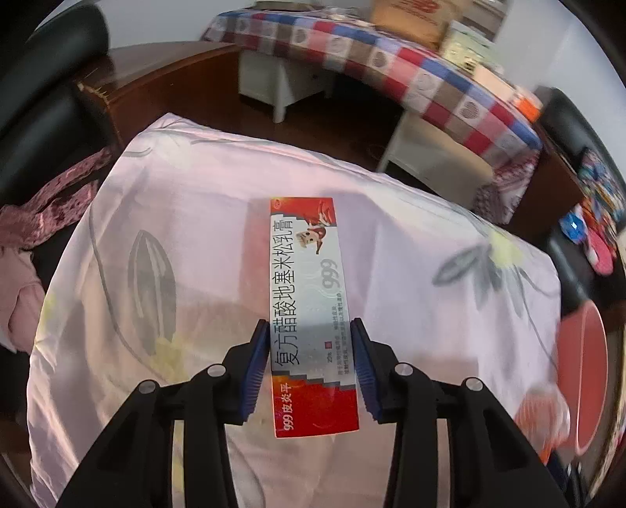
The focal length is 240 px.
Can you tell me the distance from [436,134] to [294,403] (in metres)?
0.836

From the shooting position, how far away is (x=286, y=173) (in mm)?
174

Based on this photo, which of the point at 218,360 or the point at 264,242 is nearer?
the point at 218,360

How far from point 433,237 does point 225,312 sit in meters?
0.160

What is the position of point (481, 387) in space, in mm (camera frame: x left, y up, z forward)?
(-60, -43, 61)

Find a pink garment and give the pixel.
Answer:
[23, 296]

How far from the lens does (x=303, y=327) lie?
11.5 centimetres

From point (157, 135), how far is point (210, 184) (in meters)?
0.095

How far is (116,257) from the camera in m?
0.134

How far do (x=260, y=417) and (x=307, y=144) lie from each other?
39.46 inches

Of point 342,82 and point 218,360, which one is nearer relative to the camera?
point 218,360

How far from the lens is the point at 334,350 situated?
4.34 inches

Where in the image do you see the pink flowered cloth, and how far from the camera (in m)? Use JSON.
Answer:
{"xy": [195, 218], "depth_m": 0.157}

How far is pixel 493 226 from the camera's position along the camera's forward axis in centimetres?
18.1

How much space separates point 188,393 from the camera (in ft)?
0.207

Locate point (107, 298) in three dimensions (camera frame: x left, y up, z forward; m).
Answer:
(0.143, -0.023, 0.122)

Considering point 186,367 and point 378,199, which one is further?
point 378,199

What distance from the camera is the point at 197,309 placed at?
135 millimetres

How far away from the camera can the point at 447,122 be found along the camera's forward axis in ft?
1.753

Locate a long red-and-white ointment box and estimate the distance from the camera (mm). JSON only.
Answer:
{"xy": [308, 296], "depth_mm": 123}
